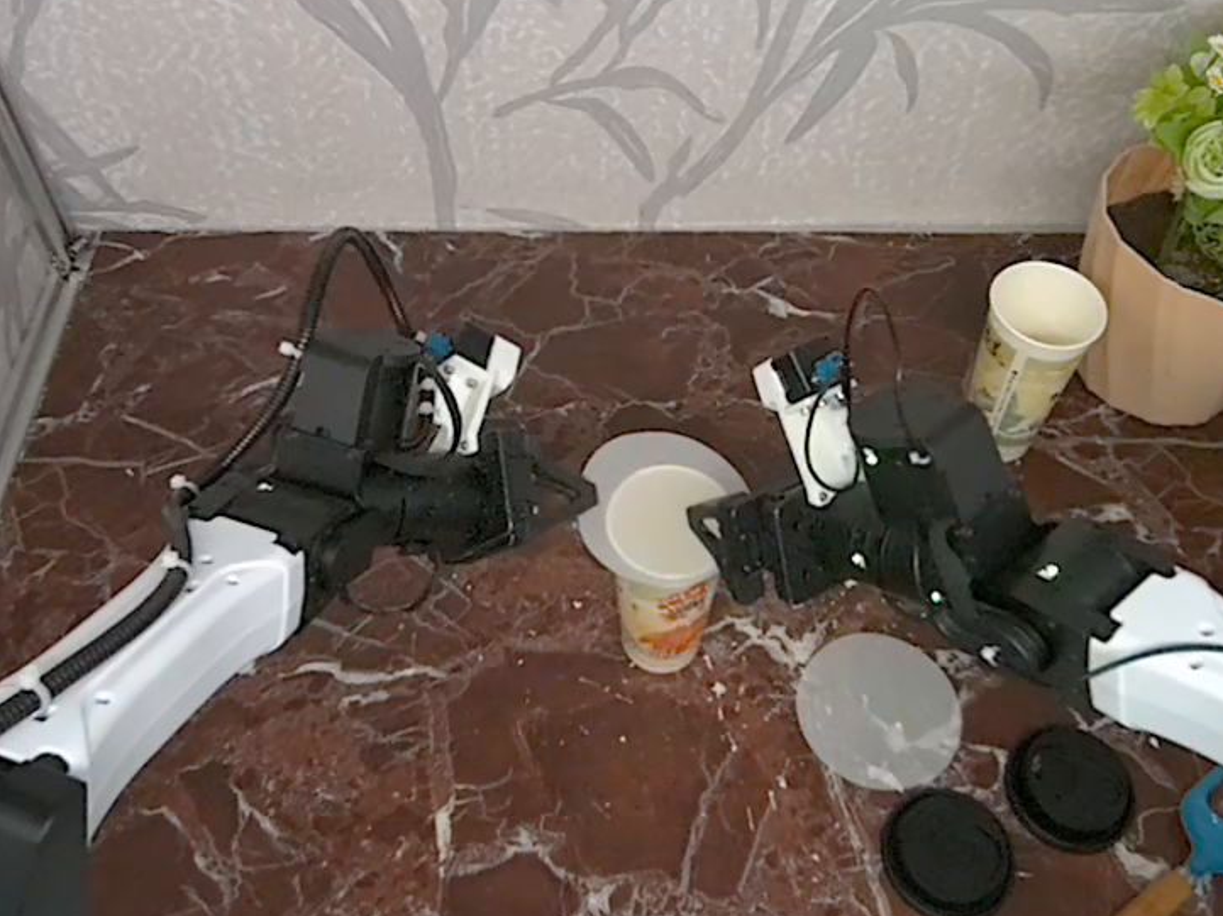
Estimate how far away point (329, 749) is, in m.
0.906
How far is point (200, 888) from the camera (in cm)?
84.3
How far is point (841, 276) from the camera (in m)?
1.208
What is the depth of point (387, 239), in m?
1.239
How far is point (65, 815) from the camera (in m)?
0.437
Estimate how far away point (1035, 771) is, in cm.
87.9
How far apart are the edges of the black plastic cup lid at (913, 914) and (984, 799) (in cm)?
9.3
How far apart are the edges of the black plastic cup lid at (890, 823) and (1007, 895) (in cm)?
8.5
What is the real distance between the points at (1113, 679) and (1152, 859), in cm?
39.3
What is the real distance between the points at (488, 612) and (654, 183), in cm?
47.3
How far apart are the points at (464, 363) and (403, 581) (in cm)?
28.1
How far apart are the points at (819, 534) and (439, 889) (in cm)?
37.1
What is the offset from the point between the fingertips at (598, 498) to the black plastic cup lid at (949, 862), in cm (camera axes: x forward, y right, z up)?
0.9, 23.5, -24.5
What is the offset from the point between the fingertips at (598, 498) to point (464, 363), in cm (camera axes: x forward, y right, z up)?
-3.7, -8.5, 9.0
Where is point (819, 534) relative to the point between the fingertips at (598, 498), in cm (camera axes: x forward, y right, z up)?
-10.9, 12.7, -0.7
